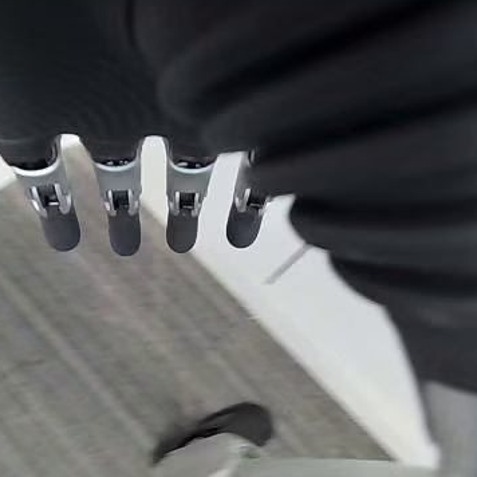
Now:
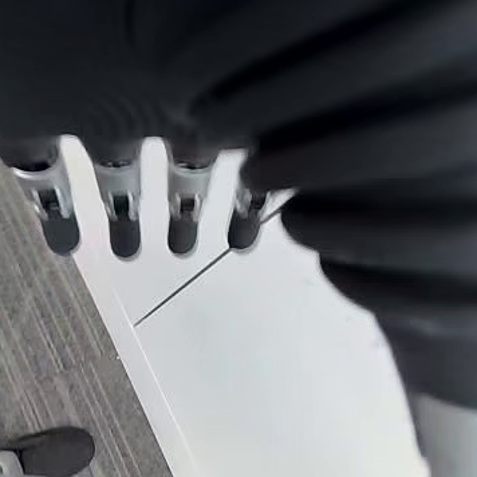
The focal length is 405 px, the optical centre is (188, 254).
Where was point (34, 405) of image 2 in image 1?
[201, 382]
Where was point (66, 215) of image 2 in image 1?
on the gripper
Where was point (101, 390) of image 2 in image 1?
[251, 350]
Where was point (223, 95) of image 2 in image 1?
on the gripper
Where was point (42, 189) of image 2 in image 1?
on the gripper
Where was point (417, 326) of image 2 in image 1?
on the gripper
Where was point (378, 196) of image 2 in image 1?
on the gripper
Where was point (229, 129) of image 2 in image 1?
on the gripper
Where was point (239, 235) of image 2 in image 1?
on the gripper
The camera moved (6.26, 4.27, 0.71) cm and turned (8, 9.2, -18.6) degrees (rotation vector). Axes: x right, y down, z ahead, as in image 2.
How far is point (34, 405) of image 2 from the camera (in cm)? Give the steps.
Same point in image 1: (201, 382)
Lens distortion: small
With the camera's turn undone = (201, 382) rotated by (-8, -9.2, 18.6) degrees = (81, 436)
Parallax in x = 81 − 34 = 47 px
Pixels from centre = 81 − 188 = -107 px
Depth = (focal length × move right − pixels from centre × move ahead) / parallax = (405 × 6.26 − (-107) × 0.71) / 47 = (2535.3 − (-75.97)) / 47 = 2611.27 / 47 = 55.6 cm
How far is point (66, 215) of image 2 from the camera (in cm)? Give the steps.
Same point in image 1: it moves with the camera, so can't triangulate
Depth ≈ 14.7 cm
